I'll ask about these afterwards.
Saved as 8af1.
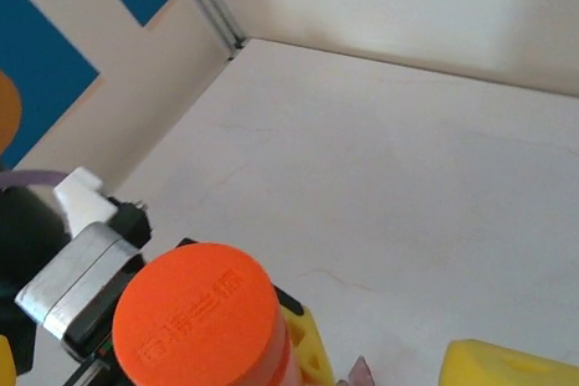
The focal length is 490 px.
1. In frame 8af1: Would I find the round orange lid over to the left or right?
left
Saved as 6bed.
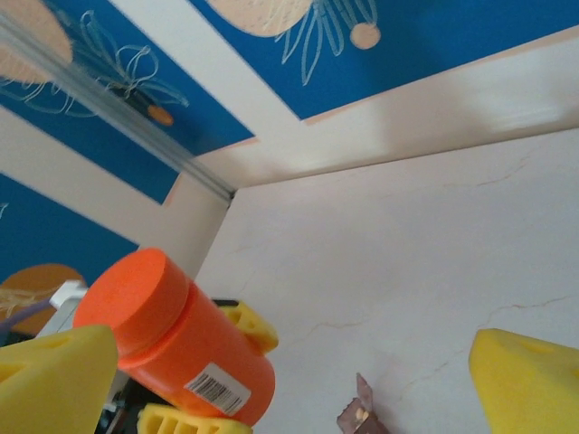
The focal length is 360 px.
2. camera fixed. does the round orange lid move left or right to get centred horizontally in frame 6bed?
right
